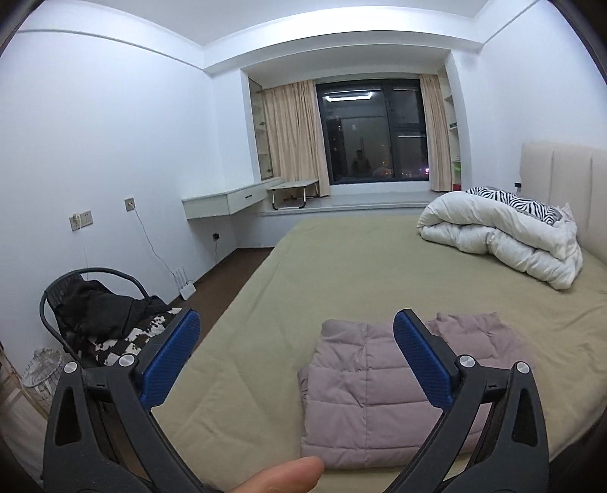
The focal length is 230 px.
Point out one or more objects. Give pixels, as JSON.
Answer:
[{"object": "chair", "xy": [55, 294]}]

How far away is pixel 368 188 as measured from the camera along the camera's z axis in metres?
3.501
